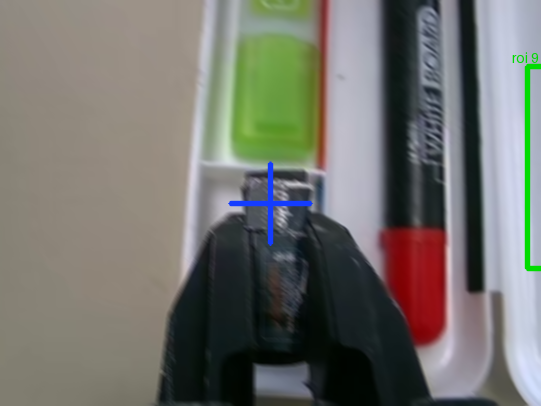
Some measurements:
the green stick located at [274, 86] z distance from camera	14.5cm
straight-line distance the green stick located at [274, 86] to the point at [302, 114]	1.3cm
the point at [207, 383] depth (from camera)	7.2cm
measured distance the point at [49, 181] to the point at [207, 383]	9.5cm
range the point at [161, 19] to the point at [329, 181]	7.9cm
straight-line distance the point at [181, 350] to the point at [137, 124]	8.8cm
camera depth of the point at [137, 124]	14.6cm
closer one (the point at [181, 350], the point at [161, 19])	the point at [181, 350]
